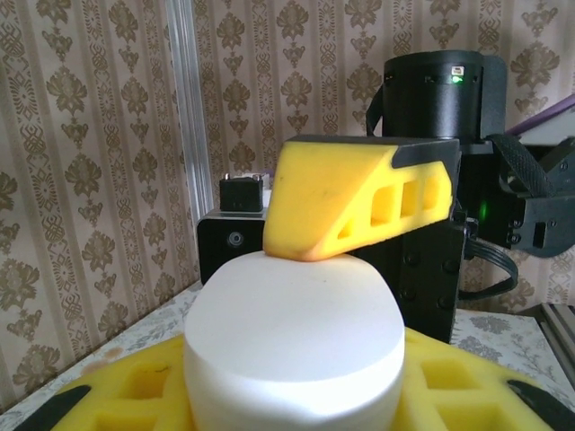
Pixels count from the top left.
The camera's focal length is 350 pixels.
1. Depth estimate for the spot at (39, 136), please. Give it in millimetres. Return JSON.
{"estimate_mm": 517}
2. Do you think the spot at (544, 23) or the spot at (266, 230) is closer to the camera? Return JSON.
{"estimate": "spot at (266, 230)"}
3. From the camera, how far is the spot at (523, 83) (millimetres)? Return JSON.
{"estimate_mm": 590}
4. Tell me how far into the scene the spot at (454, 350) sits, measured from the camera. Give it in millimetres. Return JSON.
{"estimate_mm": 72}
